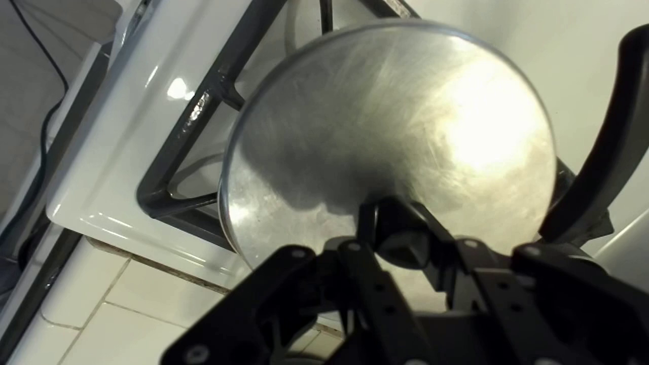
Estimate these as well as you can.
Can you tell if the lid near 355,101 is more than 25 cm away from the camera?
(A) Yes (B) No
B
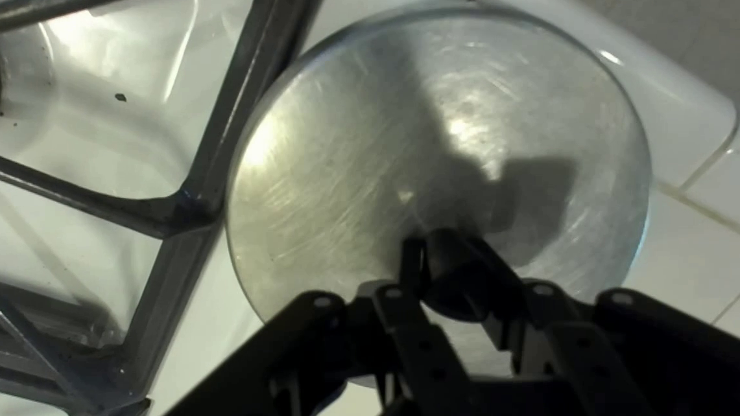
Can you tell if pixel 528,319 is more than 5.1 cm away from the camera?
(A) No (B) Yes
B
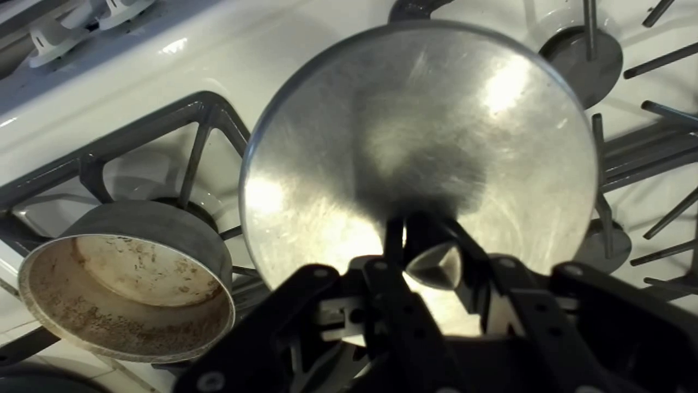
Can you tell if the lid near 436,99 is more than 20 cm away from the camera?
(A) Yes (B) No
B
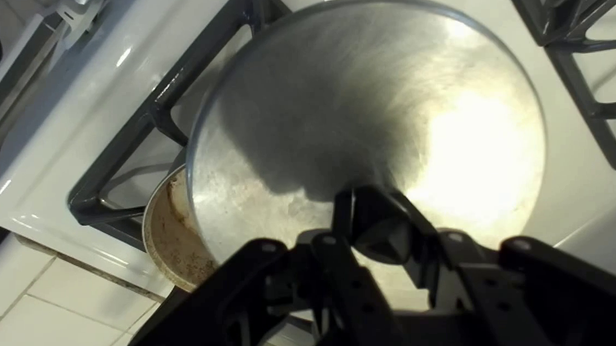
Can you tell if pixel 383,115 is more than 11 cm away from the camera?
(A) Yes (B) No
A
